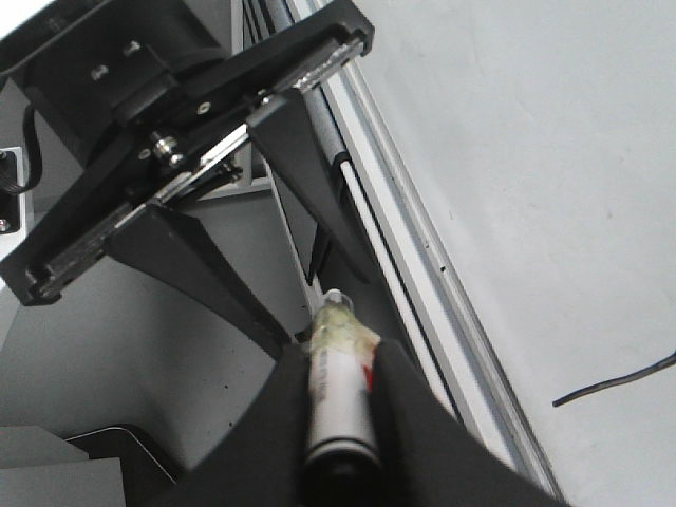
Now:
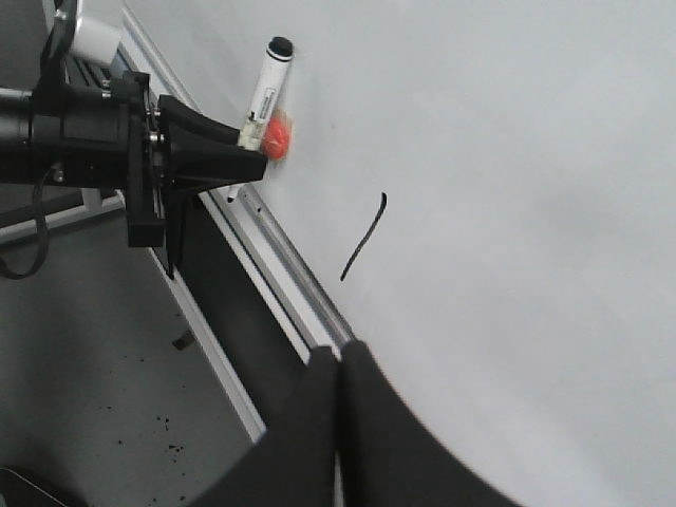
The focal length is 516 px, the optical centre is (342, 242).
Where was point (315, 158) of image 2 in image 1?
[558, 245]
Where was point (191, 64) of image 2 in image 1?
[390, 79]
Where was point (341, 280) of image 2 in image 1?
[555, 406]
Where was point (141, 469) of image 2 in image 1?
hidden
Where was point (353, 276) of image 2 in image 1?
[579, 413]
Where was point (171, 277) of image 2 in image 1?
[309, 282]
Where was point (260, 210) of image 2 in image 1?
[444, 270]
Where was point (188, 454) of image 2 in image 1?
hidden
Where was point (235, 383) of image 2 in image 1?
hidden
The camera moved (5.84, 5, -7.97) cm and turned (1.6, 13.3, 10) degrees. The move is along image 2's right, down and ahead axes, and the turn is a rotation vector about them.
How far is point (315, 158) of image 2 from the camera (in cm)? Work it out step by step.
Match in image 1: (558, 245)
Lens distortion: small
Without the rotation = (558, 245) rotated by (-1.6, -13.3, -10) degrees = (427, 234)
Disparity in x = 427 − 315 = 112 px
Pixels from centre = 427 − 342 = 85 px
Depth = (focal length × move right − pixels from centre × move ahead) / disparity = (516 × 5.84 − 85 × (-7.97)) / 112 = (3013.44 − (-677.45)) / 112 = 3690.89 / 112 = 33.0 cm
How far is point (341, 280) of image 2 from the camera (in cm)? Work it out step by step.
Match in image 1: (555, 406)
Lens distortion: small
Without the rotation = (555, 406) rotated by (-1.6, -13.3, -10) degrees = (451, 383)
Disparity in x = 451 − 341 = 110 px
Pixels from centre = 451 − 342 = 109 px
Depth = (focal length × move right − pixels from centre × move ahead) / disparity = (516 × 5.84 − 109 × (-7.97)) / 110 = (3013.44 − (-868.73)) / 110 = 3882.17 / 110 = 35.3 cm
